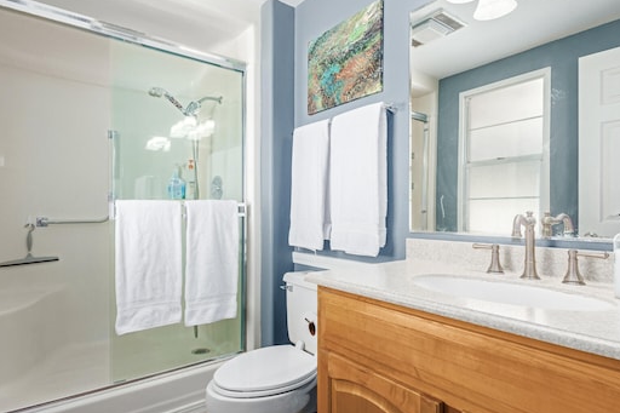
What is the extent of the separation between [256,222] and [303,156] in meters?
0.49

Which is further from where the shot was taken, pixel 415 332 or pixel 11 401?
pixel 11 401

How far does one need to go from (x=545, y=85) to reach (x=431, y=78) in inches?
16.9

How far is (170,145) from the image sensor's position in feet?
6.38

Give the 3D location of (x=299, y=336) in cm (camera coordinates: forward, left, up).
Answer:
(169, 5, -64)

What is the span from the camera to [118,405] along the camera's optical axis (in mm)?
1551

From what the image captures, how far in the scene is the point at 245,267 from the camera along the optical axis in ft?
6.72

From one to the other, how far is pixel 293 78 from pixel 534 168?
1.44 metres

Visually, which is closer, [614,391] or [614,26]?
[614,391]

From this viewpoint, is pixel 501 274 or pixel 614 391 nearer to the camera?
pixel 614 391

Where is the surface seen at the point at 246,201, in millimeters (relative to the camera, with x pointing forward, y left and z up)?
(2085, 393, 29)

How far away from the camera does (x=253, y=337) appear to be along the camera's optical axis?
2.03 meters

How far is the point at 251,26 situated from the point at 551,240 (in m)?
1.89

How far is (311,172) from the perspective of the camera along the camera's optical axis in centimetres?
183

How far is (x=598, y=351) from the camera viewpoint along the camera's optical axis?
1.76 ft

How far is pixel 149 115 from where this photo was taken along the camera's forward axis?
6.22 ft

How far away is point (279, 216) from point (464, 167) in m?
1.06

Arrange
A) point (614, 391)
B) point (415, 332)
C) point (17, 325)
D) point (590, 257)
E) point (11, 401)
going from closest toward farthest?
point (614, 391) < point (415, 332) < point (590, 257) < point (11, 401) < point (17, 325)

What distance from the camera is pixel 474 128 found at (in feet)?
4.42

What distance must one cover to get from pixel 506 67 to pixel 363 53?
67cm

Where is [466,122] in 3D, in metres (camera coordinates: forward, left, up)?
(1.37, -0.61, 0.32)

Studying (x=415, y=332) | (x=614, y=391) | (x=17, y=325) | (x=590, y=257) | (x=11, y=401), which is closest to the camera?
(x=614, y=391)

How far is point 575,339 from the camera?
1.83ft
